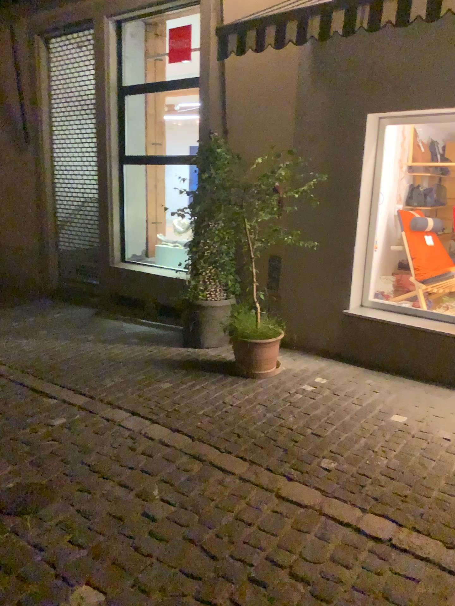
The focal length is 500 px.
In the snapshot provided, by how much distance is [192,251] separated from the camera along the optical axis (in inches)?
178

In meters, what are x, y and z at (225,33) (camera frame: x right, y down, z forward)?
(-0.01, -1.94, 3.72)

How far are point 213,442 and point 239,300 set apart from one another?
5.53ft

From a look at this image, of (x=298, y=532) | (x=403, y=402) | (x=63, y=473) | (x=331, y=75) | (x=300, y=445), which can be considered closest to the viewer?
(x=298, y=532)

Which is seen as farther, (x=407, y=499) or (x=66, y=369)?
(x=66, y=369)

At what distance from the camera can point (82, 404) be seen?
12.7ft

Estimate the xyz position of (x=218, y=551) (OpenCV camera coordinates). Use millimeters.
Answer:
(-39, 1181, 2328)

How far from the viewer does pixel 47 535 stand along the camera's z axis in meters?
2.38

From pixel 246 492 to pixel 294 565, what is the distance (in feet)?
1.95

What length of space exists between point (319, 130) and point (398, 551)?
3.61 metres

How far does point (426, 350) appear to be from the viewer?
13.9 ft

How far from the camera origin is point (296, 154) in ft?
15.7

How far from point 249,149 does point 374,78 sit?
4.22 feet

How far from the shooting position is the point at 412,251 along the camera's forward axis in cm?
477

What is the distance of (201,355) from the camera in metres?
4.81

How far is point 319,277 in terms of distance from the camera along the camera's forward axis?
4883 millimetres

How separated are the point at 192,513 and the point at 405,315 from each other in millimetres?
2790

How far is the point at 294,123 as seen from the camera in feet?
15.8

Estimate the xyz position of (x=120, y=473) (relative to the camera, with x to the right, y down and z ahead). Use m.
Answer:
(-0.62, 1.04, 2.94)

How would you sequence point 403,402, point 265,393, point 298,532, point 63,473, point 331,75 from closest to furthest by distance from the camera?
point 298,532 → point 63,473 → point 403,402 → point 265,393 → point 331,75

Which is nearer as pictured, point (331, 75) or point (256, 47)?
point (256, 47)

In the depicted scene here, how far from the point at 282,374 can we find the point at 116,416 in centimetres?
151

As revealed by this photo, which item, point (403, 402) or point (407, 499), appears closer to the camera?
point (407, 499)
